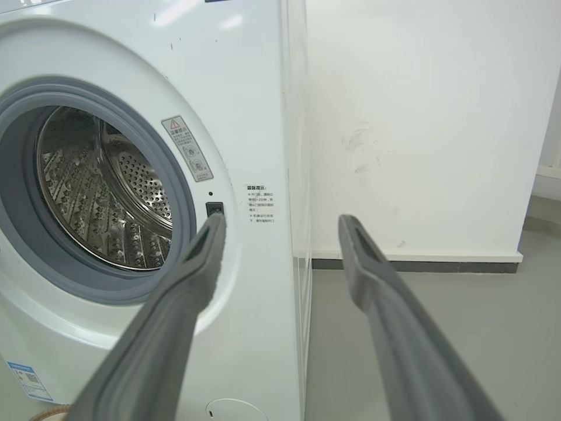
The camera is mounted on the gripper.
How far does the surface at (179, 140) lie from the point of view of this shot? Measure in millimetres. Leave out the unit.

343

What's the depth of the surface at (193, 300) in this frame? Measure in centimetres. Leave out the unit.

8.1

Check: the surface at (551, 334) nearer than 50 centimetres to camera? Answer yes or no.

No

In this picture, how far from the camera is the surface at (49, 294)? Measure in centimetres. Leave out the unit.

48.7

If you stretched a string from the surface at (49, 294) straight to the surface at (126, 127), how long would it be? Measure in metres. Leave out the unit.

0.357

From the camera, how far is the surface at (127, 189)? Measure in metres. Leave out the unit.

0.810

